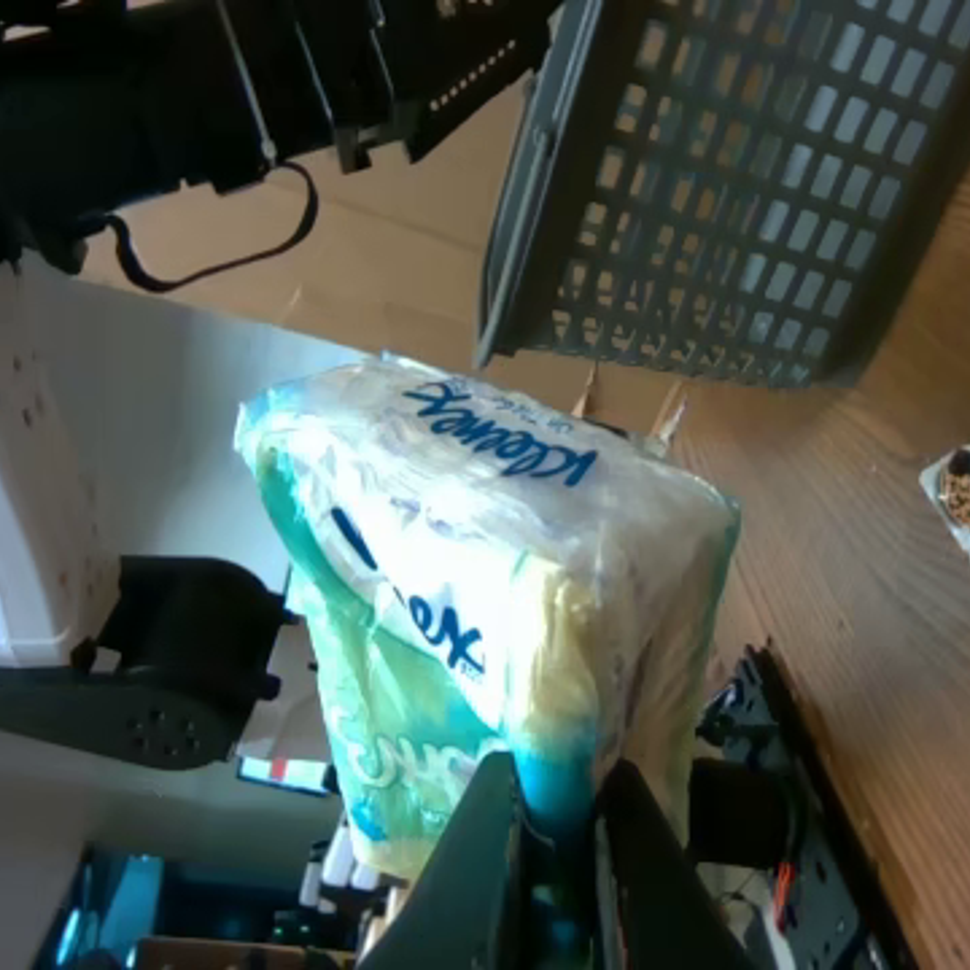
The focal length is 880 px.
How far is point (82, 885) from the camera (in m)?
4.78
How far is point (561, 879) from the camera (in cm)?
8.1
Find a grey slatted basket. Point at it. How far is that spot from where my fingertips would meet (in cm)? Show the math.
Where the fingertips would meet: pixel (585, 801), depth ≈ 9.5 cm
Grey slatted basket: pixel (742, 152), depth ≈ 54.3 cm
Ahead = object depth - fingertip depth = 54.3 - 9.5 = 44.8 cm
Right of the fingertips ≈ 9.7 cm
Down from the fingertips ≈ -23.9 cm
Distance = √(ahead² + right² + down²) = √(44.8² + 9.7² + (-23.9)²) = 51.7 cm
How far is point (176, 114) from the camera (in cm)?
28.1
